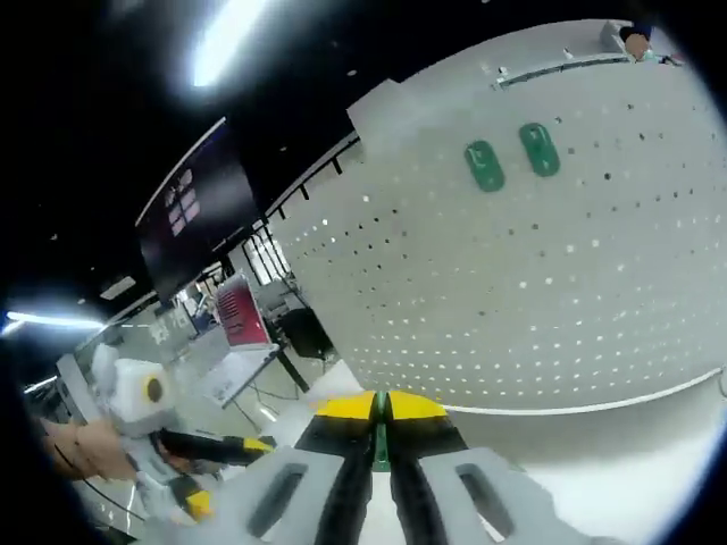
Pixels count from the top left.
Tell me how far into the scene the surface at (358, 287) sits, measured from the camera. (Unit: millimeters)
324 millimeters

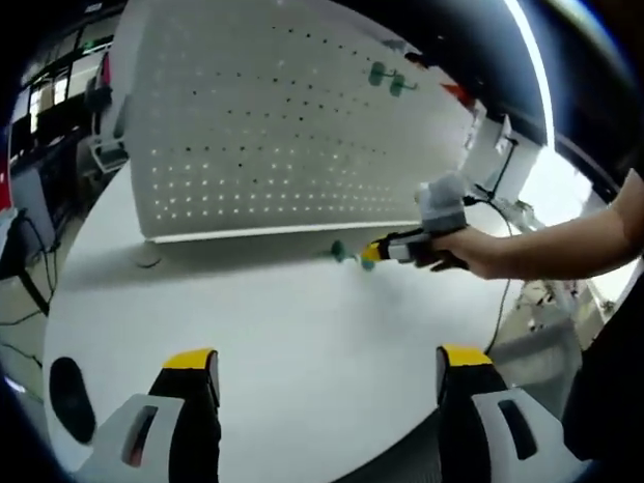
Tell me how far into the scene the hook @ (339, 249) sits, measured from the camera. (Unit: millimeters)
386 millimeters

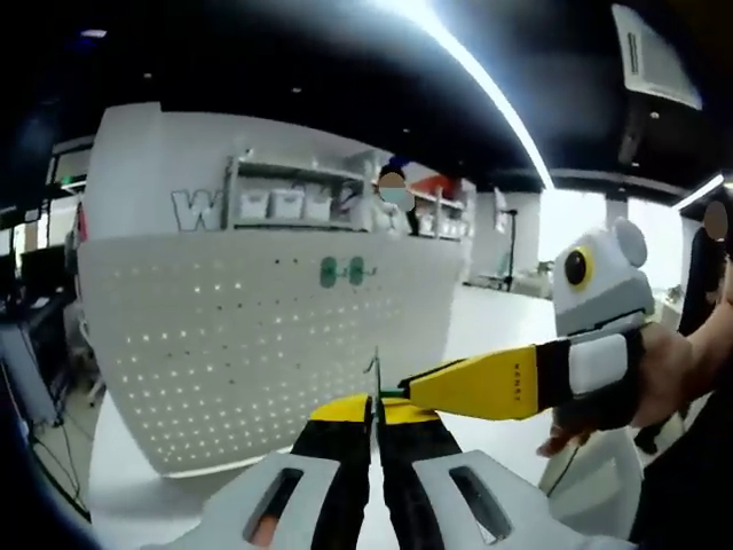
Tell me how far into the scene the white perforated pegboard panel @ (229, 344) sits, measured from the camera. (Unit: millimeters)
261 millimeters

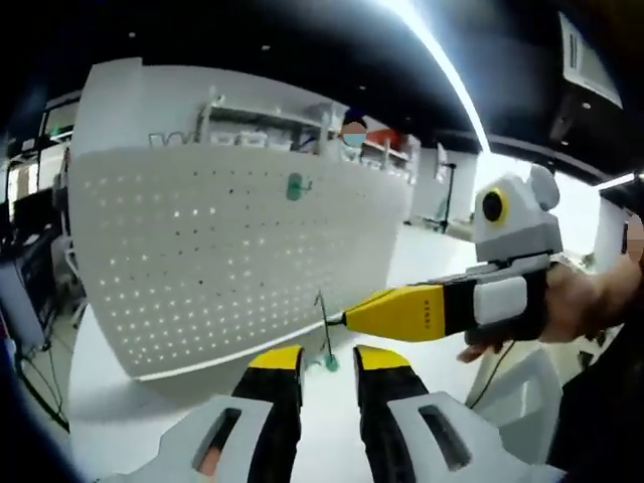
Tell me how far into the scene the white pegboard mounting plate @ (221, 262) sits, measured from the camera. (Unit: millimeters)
286 millimeters

